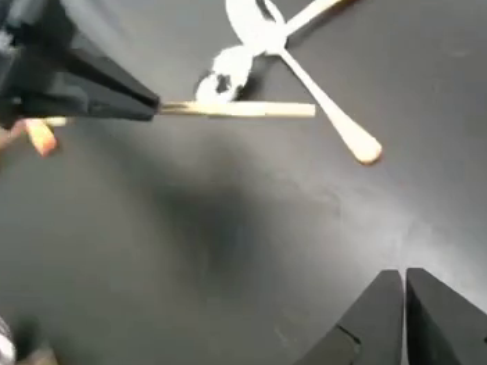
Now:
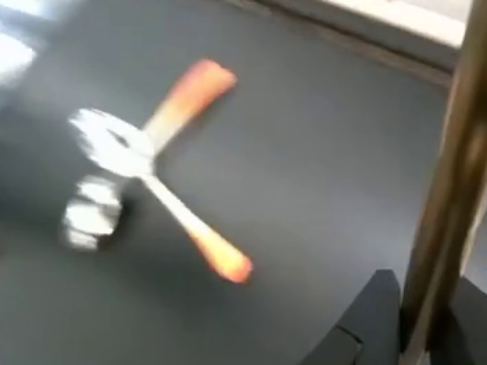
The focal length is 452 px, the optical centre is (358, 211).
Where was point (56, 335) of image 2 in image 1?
[165, 184]
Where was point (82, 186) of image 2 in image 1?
[205, 54]
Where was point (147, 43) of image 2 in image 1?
out of view
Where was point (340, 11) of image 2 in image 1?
out of view
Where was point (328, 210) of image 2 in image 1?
[462, 111]
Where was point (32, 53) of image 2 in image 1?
out of view
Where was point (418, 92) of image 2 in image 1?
out of view
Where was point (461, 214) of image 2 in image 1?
moved
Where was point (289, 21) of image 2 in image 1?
out of view
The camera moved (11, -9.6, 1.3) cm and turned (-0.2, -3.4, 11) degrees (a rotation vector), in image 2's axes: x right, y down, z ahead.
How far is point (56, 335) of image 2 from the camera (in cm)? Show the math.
Same point in image 1: (165, 184)
Lens distortion: small
With the camera's turn undone = (165, 184) rotated by (0.2, 3.4, -11) degrees = (194, 217)
Shift in x = 194 - 56 = 138 px
Pixels from centre = 194 - 358 = -164 px
Depth = (focal length · move right - pixels from centre · move ahead) / shift = (452 · 11 - (-164) · 1.3) / 138 = (4972 - (-213.2)) / 138 = 5185.2 / 138 = 37.6 cm
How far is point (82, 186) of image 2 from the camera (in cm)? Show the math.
Same point in image 1: (205, 54)
Lens distortion: small
With the camera's turn undone = (205, 54) rotated by (0.2, 3.4, -11) degrees = (207, 84)
Shift in x = 207 - 82 = 125 px
Pixels from centre = 207 - 358 = -151 px
Depth = (focal length · move right - pixels from centre · move ahead) / shift = (452 · 11 - (-151) · 1.3) / 125 = (4972 - (-196.3)) / 125 = 5168.3 / 125 = 41.3 cm
